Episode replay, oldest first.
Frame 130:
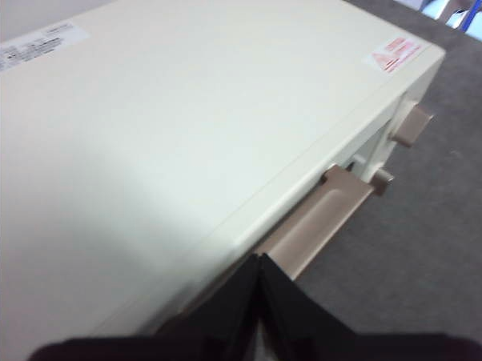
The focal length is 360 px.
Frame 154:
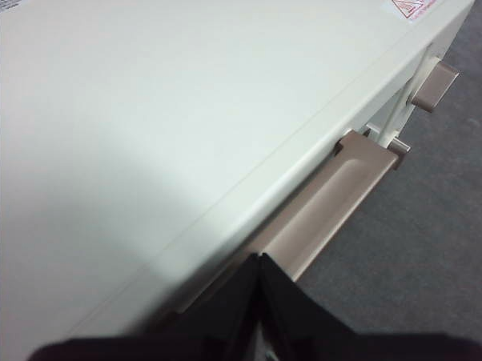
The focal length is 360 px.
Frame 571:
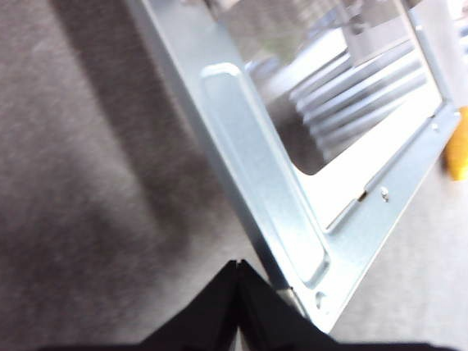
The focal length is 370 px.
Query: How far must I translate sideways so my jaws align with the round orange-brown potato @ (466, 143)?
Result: 273 millimetres right
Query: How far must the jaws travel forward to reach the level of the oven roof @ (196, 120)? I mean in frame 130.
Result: about 108 millimetres
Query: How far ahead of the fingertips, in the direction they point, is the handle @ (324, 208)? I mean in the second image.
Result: about 38 millimetres
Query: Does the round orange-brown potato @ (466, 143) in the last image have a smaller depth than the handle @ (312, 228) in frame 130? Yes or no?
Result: no
